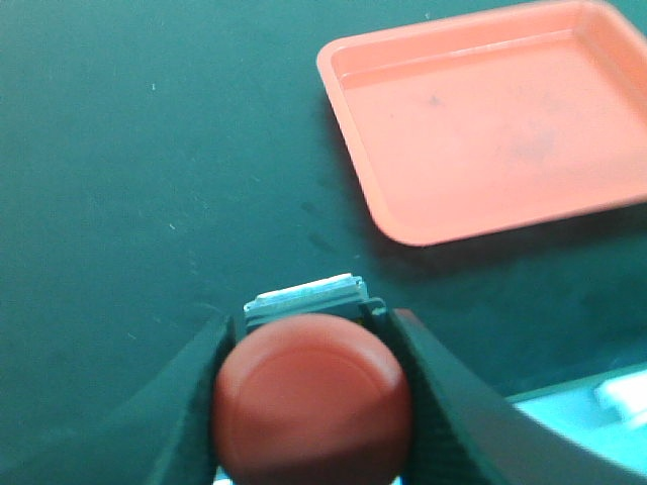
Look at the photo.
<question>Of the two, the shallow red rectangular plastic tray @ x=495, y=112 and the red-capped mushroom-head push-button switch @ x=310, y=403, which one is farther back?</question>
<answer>shallow red rectangular plastic tray</answer>
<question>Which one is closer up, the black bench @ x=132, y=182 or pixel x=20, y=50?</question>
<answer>black bench @ x=132, y=182</answer>
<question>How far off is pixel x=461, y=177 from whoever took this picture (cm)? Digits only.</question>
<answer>45.3</answer>
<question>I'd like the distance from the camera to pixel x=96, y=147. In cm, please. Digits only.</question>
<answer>48.9</answer>
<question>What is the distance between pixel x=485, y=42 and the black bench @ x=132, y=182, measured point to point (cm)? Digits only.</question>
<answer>39.9</answer>
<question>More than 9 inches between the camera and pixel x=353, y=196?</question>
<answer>Yes.</answer>
